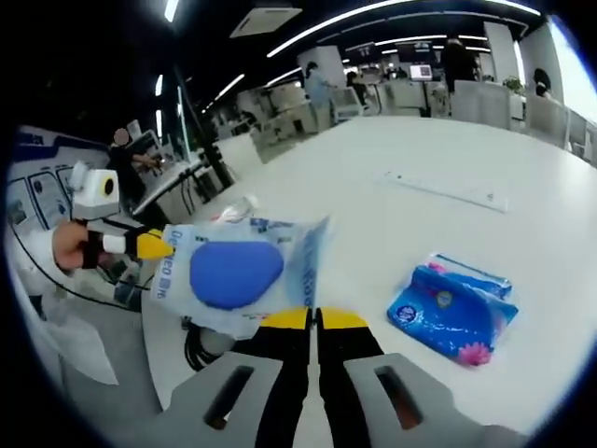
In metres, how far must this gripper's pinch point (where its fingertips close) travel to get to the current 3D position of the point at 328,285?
0.114

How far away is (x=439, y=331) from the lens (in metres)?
0.136

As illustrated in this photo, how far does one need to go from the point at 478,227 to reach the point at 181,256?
405mm

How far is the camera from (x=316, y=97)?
307.4 cm

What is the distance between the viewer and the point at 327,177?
47.4 cm

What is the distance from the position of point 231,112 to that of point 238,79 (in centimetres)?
94.7

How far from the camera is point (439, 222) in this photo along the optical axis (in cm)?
25.1

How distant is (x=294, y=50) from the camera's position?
3.711 meters

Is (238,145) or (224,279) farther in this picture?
(238,145)

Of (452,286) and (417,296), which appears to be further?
(417,296)

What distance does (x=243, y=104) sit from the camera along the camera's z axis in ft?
14.420

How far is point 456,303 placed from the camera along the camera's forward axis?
143mm

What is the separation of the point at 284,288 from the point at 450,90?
2.730 metres

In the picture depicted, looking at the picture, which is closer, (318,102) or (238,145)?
(238,145)

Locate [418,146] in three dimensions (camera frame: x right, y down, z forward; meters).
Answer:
(0.312, -0.205, 0.478)

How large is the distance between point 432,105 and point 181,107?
12.076 ft

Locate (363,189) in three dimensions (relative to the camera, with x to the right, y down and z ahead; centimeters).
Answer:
(10.9, -5.8, 38.7)

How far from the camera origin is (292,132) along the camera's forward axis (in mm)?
4448

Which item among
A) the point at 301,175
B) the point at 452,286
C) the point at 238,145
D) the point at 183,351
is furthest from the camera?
the point at 238,145

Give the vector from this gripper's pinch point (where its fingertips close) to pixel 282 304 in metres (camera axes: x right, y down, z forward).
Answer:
(-0.033, 0.016, 0.021)

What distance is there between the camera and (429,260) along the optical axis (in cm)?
21.2

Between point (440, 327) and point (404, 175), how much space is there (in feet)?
1.059

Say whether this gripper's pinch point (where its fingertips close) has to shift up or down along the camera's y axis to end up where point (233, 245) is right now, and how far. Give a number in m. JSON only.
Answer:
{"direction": "up", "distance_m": 0.026}

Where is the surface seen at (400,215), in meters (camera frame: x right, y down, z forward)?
(0.147, -0.004, 0.294)

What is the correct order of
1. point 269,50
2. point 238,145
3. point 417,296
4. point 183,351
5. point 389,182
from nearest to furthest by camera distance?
point 417,296, point 183,351, point 389,182, point 238,145, point 269,50

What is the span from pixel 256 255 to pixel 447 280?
0.620ft

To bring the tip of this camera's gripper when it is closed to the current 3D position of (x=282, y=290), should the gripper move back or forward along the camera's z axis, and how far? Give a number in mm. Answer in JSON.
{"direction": "forward", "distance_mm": 30}
